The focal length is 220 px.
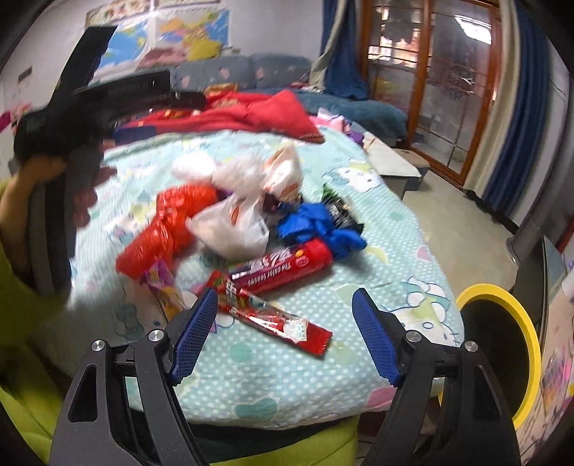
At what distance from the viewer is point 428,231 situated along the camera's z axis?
3.696ft

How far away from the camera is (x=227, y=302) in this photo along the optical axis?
161mm

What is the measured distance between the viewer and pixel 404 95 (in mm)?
1802

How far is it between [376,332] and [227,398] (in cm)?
11.3

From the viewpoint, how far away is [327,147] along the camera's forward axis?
44.8 cm

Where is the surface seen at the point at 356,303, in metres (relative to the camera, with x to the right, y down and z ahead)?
(0.038, 0.037, 0.112)

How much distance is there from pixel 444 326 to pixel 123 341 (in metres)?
0.297

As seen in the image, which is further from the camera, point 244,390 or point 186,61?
point 186,61

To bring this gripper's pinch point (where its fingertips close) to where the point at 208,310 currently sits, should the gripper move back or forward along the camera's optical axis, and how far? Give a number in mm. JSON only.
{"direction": "back", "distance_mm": 30}

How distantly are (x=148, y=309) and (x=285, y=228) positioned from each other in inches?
6.02

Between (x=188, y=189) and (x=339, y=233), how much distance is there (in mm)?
167

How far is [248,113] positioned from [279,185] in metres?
0.373

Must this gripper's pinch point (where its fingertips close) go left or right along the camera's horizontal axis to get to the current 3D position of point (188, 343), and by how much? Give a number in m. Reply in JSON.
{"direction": "left", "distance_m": 0.040}

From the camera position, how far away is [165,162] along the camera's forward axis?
39.3 centimetres

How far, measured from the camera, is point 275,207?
217mm

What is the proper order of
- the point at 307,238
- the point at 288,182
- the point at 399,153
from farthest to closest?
the point at 399,153
the point at 288,182
the point at 307,238

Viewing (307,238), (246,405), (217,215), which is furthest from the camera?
(307,238)

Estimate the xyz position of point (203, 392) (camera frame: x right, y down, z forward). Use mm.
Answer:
(-59, 113, 120)

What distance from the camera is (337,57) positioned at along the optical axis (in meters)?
1.851

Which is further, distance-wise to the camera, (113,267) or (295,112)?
(295,112)

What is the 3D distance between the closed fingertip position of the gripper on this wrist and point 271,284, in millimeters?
52

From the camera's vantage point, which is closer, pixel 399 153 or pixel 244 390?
pixel 244 390

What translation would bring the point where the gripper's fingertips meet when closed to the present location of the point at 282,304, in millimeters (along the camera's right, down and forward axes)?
(-3, 23, 53)

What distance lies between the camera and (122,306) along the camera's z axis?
0.162 metres

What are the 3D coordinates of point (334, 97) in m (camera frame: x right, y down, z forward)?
(0.449, -1.265, 1.703)

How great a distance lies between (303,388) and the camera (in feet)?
0.411

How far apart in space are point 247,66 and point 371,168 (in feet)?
8.642
